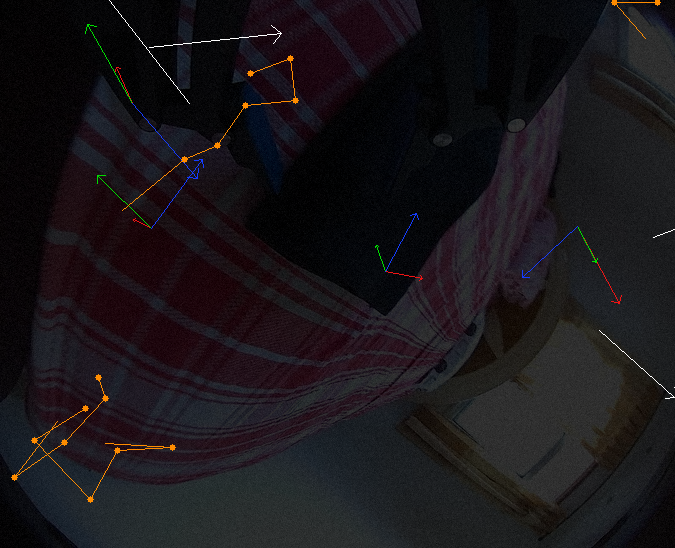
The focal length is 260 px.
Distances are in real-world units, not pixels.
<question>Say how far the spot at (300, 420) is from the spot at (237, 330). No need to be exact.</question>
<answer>The estimated distance from the spot at (237, 330) to the spot at (300, 420) is 316 mm.</answer>
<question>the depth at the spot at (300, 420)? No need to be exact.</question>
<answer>The spot at (300, 420) is at a depth of 378 mm.</answer>
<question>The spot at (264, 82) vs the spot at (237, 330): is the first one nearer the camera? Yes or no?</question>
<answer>Yes</answer>
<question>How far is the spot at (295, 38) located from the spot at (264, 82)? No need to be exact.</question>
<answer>Between the spot at (295, 38) and the spot at (264, 82), the distance is 32 mm.</answer>
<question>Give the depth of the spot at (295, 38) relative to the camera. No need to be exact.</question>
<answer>The image puts the spot at (295, 38) at a depth of 99 mm.</answer>
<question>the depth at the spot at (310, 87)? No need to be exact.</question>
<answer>The estimated depth of the spot at (310, 87) from the camera is 118 mm.</answer>
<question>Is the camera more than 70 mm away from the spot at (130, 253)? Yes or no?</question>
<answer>Yes</answer>
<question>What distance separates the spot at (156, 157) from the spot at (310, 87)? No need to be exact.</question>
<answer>The Euclidean distance from the spot at (156, 157) to the spot at (310, 87) measures 87 mm.</answer>
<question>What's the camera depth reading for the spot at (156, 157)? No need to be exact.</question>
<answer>Looking through the camera, the spot at (156, 157) is about 96 mm away.</answer>
